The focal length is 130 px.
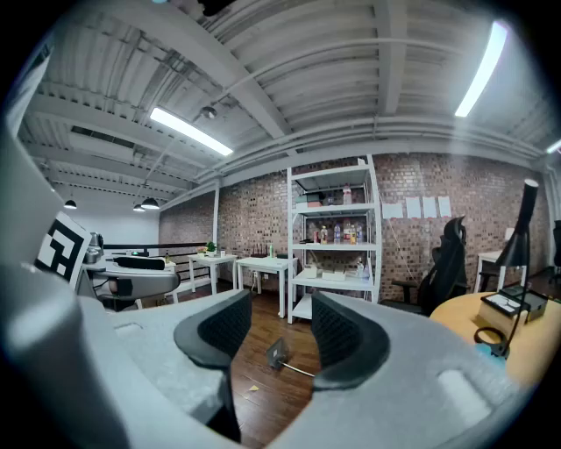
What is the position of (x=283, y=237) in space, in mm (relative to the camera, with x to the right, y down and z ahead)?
(7, 170, 2314)

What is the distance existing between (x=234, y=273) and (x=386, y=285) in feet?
8.398

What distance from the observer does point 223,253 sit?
2.188 meters

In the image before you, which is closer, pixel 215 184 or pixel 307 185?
pixel 307 185

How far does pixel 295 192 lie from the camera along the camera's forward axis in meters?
2.254

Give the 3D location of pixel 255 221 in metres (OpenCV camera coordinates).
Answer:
(-0.548, -0.121, 2.591)

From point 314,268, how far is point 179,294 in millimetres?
2558

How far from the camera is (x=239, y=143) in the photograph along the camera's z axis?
7.603ft

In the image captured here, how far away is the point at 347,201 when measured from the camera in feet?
4.999

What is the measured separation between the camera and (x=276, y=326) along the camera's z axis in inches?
56.58

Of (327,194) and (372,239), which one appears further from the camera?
(327,194)

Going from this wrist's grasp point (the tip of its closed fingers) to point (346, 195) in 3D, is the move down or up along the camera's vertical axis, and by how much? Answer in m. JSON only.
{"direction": "up", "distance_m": 0.446}

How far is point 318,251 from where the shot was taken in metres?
2.029

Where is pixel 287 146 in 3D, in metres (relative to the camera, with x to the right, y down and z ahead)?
(0.077, -1.325, 1.953)

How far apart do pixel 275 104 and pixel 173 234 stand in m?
5.379

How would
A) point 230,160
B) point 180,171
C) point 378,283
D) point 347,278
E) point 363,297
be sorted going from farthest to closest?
point 180,171 → point 230,160 → point 363,297 → point 347,278 → point 378,283

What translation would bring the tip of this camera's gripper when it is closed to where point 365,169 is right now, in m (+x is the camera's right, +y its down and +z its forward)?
(0.903, -0.681, 1.128)

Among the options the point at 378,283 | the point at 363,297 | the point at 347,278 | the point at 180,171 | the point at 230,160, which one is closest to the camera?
the point at 378,283

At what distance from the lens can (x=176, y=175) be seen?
3.091m

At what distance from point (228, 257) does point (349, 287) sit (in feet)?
6.604

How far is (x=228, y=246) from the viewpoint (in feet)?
9.533

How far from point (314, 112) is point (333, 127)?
1.601ft

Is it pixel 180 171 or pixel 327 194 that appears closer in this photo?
pixel 327 194

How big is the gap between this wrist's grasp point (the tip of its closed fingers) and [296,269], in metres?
2.148

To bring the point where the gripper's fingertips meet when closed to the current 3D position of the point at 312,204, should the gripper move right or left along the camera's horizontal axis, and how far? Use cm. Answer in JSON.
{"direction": "right", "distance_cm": 34.5}

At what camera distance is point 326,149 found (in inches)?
80.36

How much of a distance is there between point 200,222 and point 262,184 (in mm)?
2270
